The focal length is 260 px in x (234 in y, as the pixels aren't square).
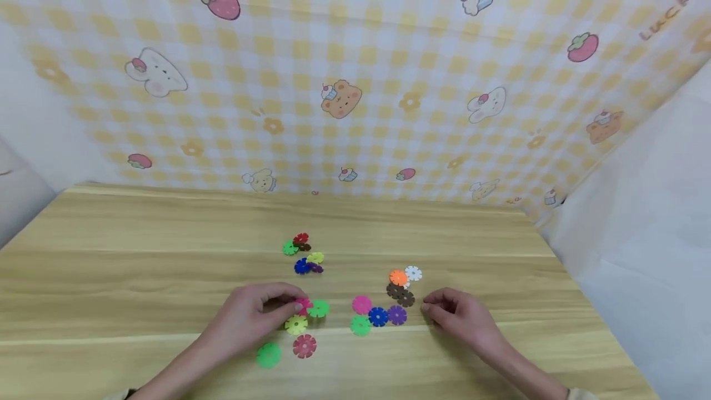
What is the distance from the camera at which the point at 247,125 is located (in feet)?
1.429

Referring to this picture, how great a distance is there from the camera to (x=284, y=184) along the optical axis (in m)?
0.555

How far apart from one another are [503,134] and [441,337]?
0.416 meters

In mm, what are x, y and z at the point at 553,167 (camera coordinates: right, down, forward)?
(431, -81, 573)

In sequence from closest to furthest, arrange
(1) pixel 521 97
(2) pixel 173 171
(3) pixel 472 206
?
(1) pixel 521 97
(2) pixel 173 171
(3) pixel 472 206

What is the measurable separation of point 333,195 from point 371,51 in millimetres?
324

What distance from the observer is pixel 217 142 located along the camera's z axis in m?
0.457

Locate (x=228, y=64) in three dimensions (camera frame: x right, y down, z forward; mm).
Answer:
(-182, -208, 358)

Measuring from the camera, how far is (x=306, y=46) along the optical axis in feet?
1.136

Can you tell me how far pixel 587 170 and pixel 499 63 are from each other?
0.300 meters

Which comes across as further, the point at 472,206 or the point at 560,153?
the point at 472,206

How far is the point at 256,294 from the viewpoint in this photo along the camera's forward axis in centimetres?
31.3

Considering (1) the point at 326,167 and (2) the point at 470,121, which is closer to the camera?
(2) the point at 470,121

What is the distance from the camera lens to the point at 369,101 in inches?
16.81

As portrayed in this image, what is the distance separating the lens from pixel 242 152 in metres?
0.476

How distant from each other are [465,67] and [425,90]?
0.218ft

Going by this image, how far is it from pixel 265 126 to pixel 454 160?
0.376 m

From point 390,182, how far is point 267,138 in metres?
0.272

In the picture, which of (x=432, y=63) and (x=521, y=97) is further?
(x=521, y=97)

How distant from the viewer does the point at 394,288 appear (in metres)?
0.452

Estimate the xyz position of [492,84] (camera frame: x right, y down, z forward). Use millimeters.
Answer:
(213, -205, 415)

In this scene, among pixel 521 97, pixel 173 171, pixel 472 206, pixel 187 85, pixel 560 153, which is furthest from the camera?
pixel 472 206

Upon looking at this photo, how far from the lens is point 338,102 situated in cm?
41.9
